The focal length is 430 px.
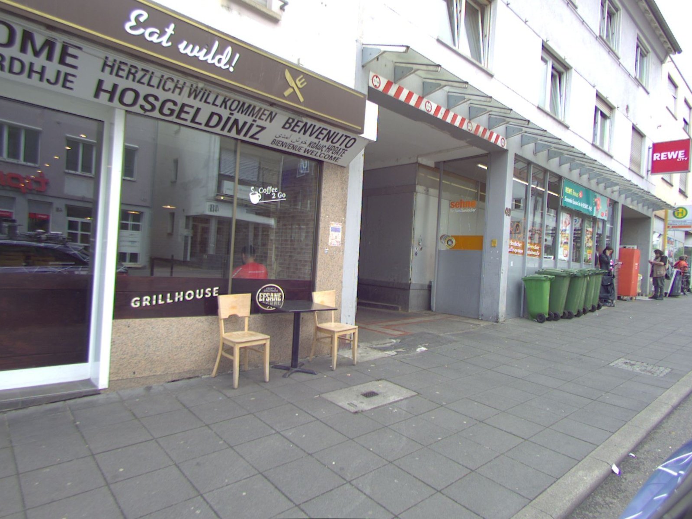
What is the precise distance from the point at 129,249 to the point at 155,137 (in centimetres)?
689

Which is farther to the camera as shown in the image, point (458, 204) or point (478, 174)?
point (478, 174)

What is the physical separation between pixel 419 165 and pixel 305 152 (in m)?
5.08

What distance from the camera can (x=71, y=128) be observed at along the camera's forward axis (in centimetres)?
520

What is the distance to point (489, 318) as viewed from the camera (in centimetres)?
891

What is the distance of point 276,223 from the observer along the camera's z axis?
6.10 m

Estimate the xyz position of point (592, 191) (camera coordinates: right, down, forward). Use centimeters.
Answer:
(646, -173, 1155)

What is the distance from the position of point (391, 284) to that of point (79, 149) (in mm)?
6665

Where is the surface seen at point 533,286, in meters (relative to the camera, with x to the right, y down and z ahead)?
(3.96, 0.54, 9.26)

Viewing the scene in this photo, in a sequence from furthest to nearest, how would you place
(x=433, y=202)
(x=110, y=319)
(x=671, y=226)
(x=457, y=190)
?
(x=671, y=226) → (x=457, y=190) → (x=433, y=202) → (x=110, y=319)

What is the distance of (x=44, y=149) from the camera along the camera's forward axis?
21.1 feet

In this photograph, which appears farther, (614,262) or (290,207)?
(614,262)

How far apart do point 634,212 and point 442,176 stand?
10.5m

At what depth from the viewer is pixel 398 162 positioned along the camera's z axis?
1005 cm

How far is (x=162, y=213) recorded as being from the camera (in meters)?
9.14

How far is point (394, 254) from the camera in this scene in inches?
393

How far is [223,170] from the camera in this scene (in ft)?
23.6

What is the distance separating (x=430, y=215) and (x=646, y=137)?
425 inches

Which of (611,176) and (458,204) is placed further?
(611,176)

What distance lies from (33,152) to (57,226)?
20.4 ft

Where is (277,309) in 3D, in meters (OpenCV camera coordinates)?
(-0.78, 0.54, 4.81)

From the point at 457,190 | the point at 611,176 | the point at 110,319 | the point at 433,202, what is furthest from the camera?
the point at 611,176

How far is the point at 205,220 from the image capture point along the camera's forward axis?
7554 millimetres
